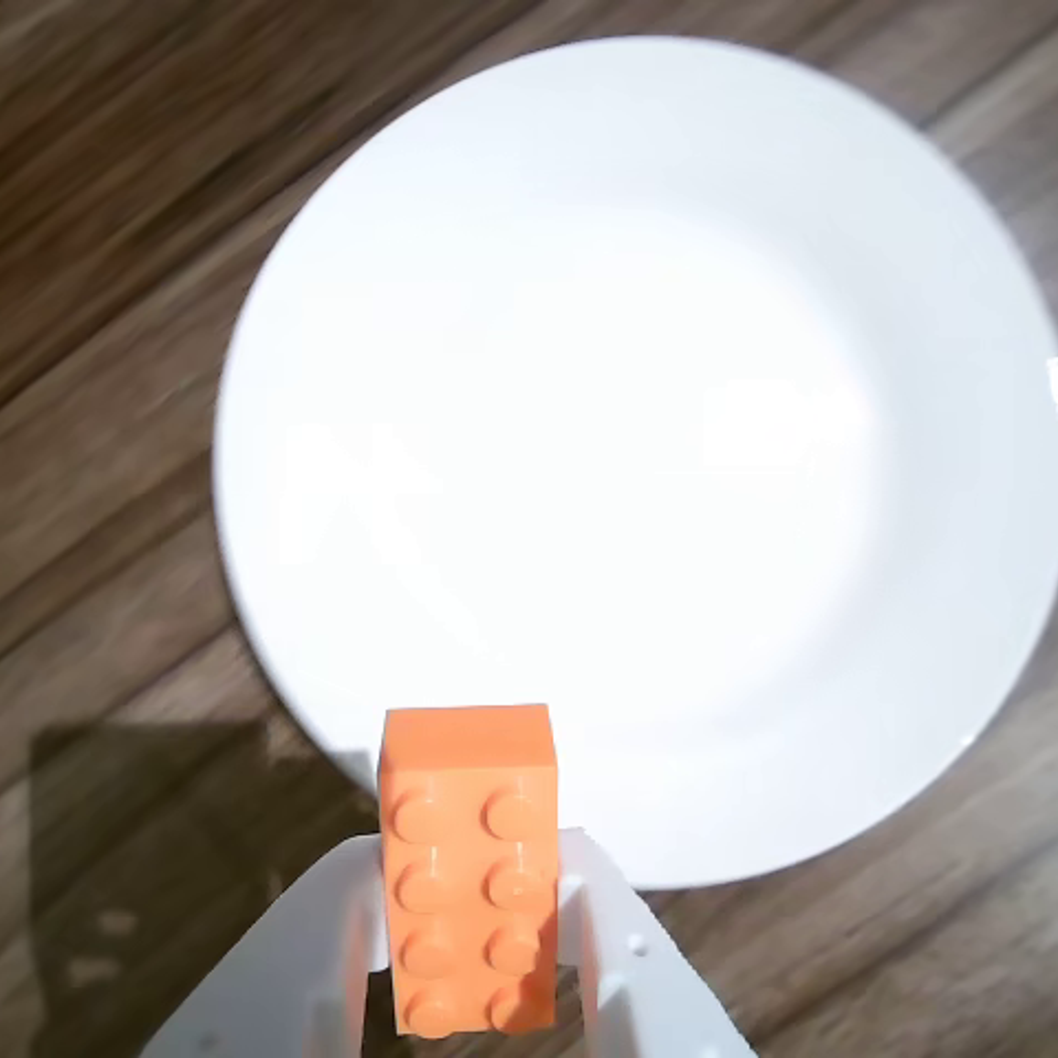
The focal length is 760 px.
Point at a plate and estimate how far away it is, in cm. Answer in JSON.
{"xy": [691, 287], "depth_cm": 18.2}
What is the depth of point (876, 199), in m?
0.175
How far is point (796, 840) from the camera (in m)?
0.152
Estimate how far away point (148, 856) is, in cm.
18.9
